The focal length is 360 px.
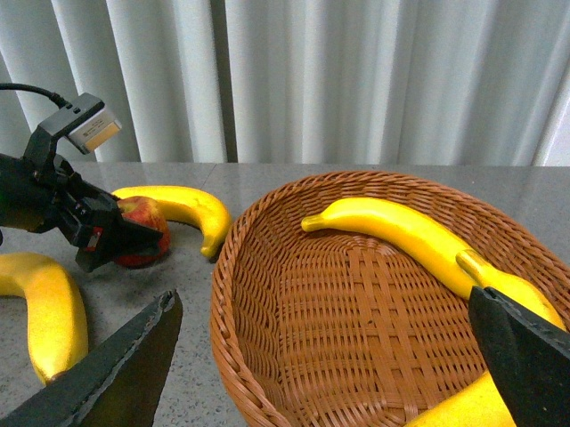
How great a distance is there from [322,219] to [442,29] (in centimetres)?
38.5

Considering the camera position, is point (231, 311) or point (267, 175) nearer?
point (231, 311)

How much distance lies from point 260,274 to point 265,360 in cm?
8.6

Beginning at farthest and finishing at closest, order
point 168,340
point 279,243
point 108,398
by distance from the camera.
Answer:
point 279,243 → point 168,340 → point 108,398

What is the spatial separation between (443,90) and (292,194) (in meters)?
0.37

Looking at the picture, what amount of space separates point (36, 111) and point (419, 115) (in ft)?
2.16

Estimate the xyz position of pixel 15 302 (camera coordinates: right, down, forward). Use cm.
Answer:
(-24.9, 7.8, 32.4)

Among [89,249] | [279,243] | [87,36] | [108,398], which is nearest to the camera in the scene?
[108,398]

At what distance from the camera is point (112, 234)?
31.2 centimetres

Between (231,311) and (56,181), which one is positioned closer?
(231,311)

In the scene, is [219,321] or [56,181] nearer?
[219,321]

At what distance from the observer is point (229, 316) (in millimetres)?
217

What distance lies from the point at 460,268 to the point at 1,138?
0.78 m

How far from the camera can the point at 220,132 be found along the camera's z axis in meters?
0.61

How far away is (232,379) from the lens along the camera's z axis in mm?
178

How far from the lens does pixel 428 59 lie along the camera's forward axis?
0.56 metres

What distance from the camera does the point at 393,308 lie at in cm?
30.0

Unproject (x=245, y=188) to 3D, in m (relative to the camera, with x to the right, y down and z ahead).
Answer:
(-0.061, -0.045, 0.536)

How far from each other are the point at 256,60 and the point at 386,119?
0.23 metres

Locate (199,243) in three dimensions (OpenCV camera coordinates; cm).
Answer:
(-9.9, 2.9, 40.4)

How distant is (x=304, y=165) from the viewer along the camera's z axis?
0.62 metres

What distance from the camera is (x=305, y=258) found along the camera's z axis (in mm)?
360

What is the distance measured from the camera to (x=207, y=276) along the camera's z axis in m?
0.35
